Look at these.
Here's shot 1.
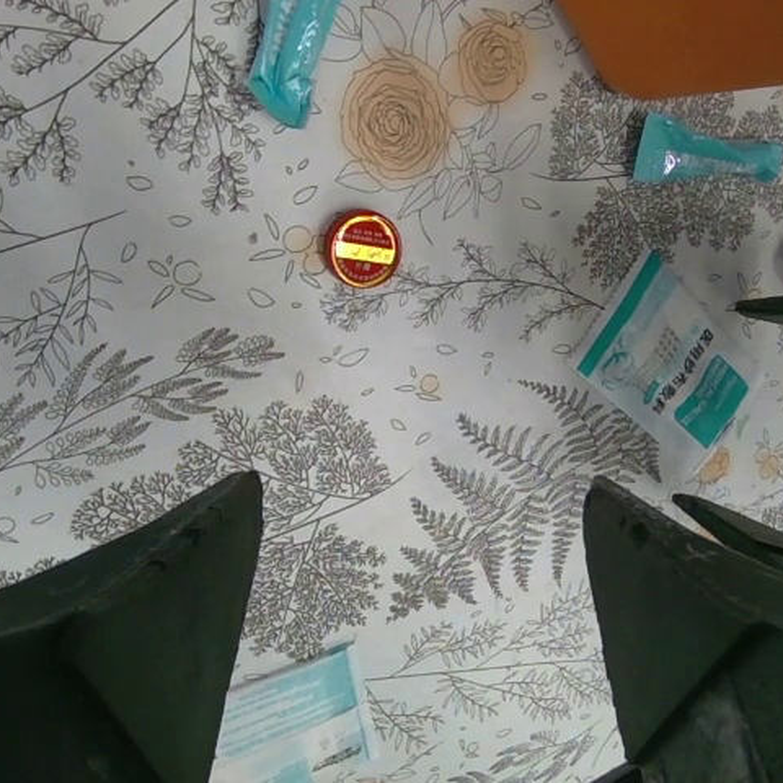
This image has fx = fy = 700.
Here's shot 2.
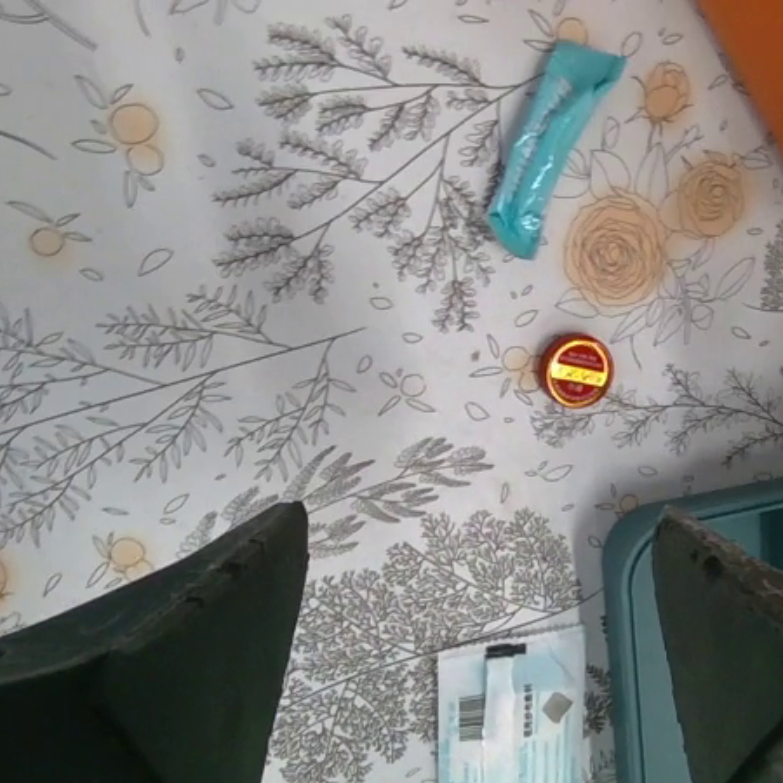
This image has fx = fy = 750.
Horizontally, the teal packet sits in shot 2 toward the right.
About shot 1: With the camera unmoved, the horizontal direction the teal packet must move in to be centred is left.
